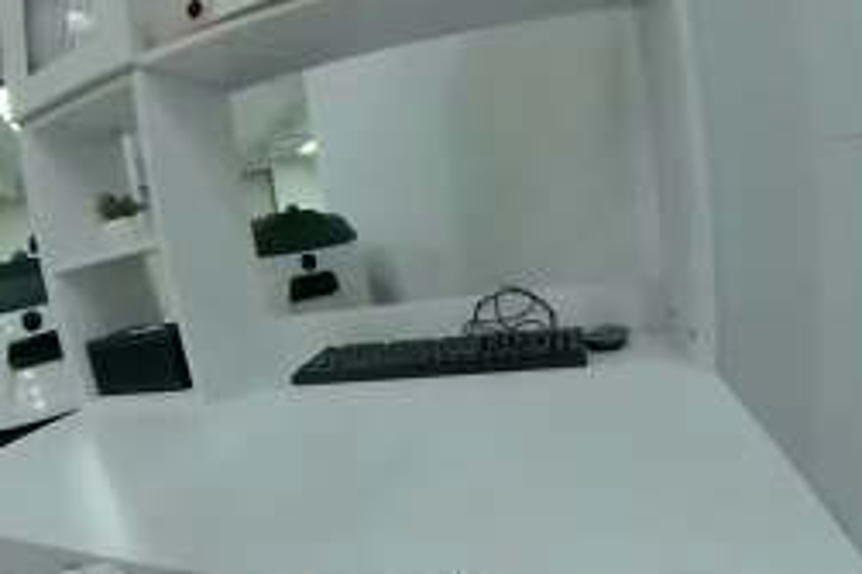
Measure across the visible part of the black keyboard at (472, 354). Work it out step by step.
True size ≈ 41.4 cm
Edges: (299, 368), (583, 346)
Apparent size = √((583 − 299)² + (368 − 346)²) = 285 px
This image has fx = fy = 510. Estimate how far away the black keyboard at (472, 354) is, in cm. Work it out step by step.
Depth = focal length × true size ÷ apparent size = 510 × 41.4 ÷ 285 = 74.1 cm
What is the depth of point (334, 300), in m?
1.533
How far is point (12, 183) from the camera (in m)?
2.999
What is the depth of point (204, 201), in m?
0.728
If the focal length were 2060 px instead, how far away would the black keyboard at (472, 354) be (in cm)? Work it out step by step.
Depth = focal length × true size ÷ apparent size = 2060 × 41.4 ÷ 285 = 299.2 cm
